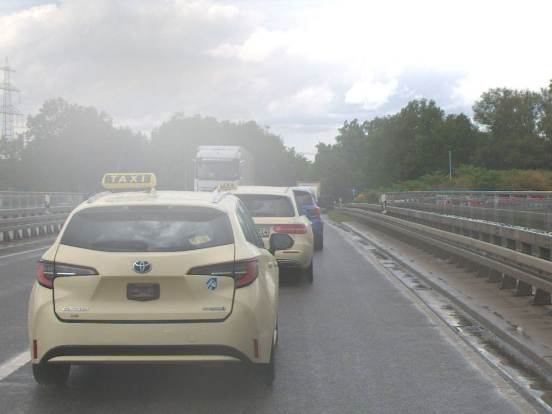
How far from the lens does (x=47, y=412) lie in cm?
1007

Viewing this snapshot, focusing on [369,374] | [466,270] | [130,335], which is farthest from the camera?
[466,270]

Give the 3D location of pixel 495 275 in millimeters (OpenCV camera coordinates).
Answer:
(3283, 1012, 22358)

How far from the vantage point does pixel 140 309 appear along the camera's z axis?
32.6ft

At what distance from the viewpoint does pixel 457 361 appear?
12.9m

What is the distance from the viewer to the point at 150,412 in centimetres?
998

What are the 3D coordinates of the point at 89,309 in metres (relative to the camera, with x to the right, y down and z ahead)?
(-1.24, 0.67, 9.97)

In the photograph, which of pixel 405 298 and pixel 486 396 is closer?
pixel 486 396

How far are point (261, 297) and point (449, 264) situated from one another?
16.4m

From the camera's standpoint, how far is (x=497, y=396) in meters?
10.7

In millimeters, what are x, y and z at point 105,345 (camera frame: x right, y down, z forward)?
(-1129, 909, 9951)

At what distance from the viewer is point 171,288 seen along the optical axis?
9978mm

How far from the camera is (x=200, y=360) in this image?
9.95 metres

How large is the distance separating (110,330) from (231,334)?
0.81 m

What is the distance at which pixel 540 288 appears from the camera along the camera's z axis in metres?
18.3

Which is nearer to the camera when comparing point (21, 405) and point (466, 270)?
point (21, 405)

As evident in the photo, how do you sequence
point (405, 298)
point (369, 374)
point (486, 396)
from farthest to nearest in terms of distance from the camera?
point (405, 298), point (369, 374), point (486, 396)

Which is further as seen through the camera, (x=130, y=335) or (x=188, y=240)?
(x=188, y=240)

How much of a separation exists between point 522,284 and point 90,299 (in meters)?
10.7

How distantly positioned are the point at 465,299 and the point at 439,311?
158cm

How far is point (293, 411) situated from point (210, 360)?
650 millimetres

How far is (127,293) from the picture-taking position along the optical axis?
9.98m

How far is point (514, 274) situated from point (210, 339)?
38.2ft
